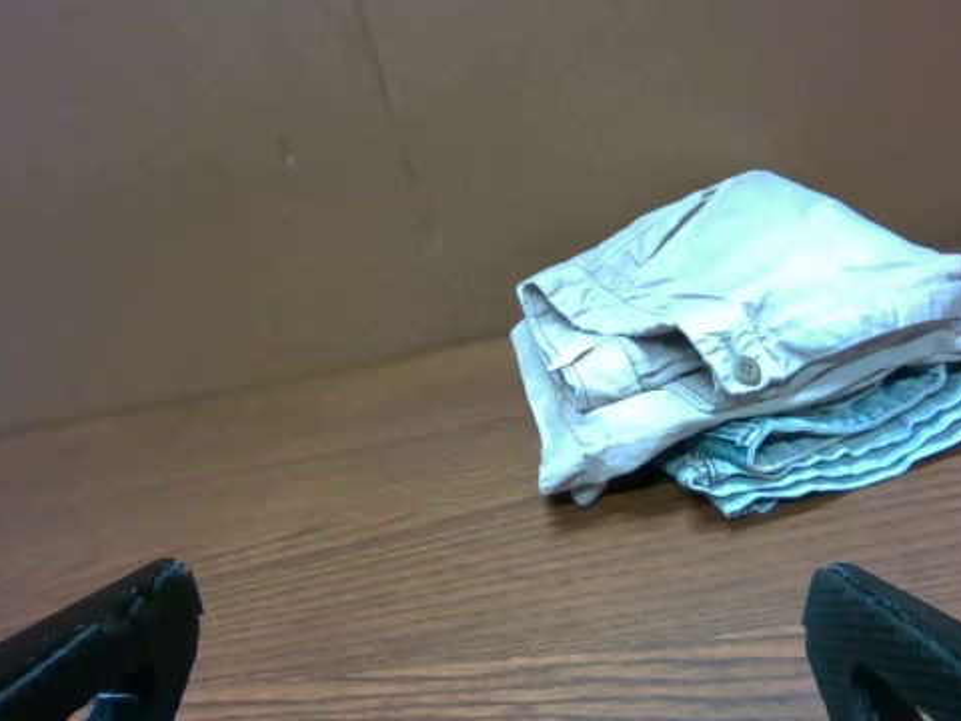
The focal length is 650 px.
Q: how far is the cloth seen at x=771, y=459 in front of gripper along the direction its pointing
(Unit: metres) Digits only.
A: 0.214
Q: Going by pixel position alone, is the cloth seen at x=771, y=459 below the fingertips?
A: no
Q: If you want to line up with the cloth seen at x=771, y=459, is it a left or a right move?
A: right
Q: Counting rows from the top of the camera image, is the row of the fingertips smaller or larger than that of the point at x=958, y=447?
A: larger
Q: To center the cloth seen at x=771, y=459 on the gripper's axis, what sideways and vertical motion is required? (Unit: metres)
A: right 0.139 and down 0.117
